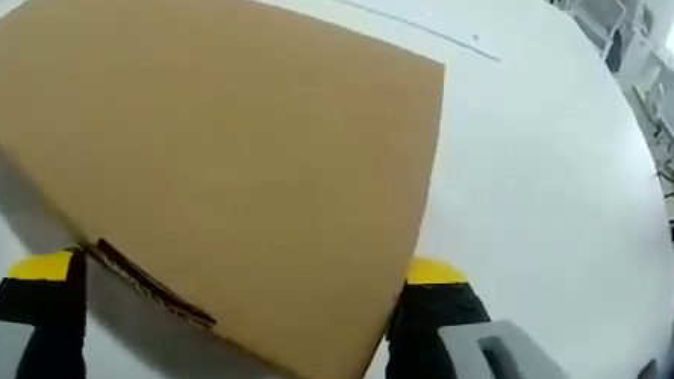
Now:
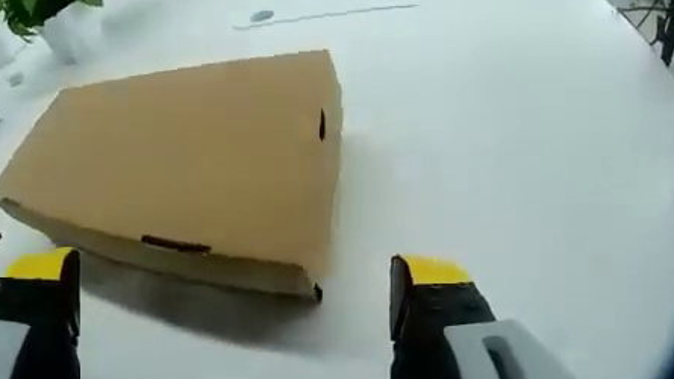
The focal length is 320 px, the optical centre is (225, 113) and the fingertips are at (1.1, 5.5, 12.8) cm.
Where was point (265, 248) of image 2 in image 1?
[286, 352]
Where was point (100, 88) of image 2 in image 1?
out of view
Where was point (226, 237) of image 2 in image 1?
[234, 306]
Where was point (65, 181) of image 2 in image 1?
[28, 83]
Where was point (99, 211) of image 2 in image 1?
[50, 156]
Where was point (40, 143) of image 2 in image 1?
[24, 18]
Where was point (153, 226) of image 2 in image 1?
[125, 230]
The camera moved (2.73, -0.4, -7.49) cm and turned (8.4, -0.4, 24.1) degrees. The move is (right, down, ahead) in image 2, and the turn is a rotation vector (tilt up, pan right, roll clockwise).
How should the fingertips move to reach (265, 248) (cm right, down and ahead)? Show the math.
In image 1: (286, 352)
Lens distortion: too large to triangulate
Depth ≈ 12.4 cm
Right of the camera ≈ 1.7 cm
Down from the camera ≈ 5.6 cm
From the fingertips = (right, down, depth) − fingertips = (1.7, 5.6, 12.4) − (1.1, 5.5, 12.8) = (0.6, 0.1, -0.4) cm
Between the fingers? yes
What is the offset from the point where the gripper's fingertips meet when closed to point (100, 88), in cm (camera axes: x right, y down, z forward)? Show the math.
In image 1: out of view, so can't triangulate
Depth ≈ 30.2 cm
Right of the camera ≈ -12.5 cm
Down from the camera ≈ -2.5 cm
From the fingertips = (right, down, depth) − fingertips = (-12.5, -2.5, 30.2) − (1.1, 5.5, 12.8) = (-13.6, -8.0, 17.4) cm
Between the fingers? no
